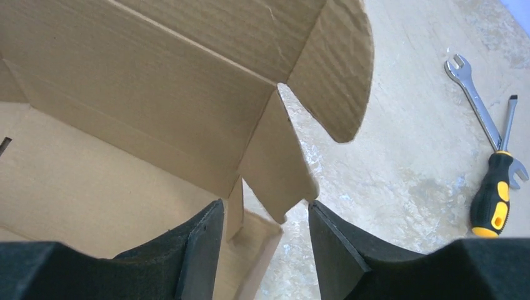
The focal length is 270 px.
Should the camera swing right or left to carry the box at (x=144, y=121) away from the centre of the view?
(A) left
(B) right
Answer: B
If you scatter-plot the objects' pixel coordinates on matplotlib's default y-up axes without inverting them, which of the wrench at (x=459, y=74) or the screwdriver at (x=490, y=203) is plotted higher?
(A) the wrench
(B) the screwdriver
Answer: B
